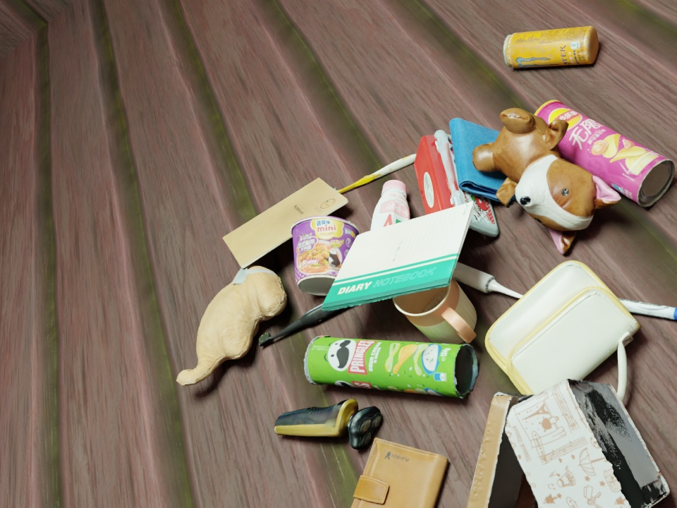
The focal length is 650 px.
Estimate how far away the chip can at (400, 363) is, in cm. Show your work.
Edges: (304, 360), (477, 372)
True size across the line of sight ≈ 23.7 cm
Apparent size = √((477 − 304)² + (372 − 360)²) = 173 px
Distance from the camera = focal length × true size ÷ apparent size = 650 × 23.7 ÷ 173 = 89.0 cm
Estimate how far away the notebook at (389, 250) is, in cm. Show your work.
Edges: (323, 307), (472, 204)
True size across the line of sight ≈ 24.7 cm
Apparent size = √((472 − 323)² + (307 − 204)²) = 181 px
Distance from the camera = focal length × true size ÷ apparent size = 650 × 24.7 ÷ 181 = 88.7 cm
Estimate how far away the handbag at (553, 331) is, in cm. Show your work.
Edges: (525, 293), (622, 400)
True size across the line of sight ≈ 17.2 cm
Apparent size = √((622 − 525)² + (400 − 293)²) = 144 px
Distance from the camera = focal length × true size ÷ apparent size = 650 × 17.2 ÷ 144 = 77.6 cm
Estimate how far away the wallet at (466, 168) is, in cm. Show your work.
Edges: (472, 122), (483, 197)
True size across the line of sight ≈ 11.6 cm
Apparent size = √((483 − 472)² + (197 − 122)²) = 76 px
Distance from the camera = focal length × true size ÷ apparent size = 650 × 11.6 ÷ 76 = 99.2 cm
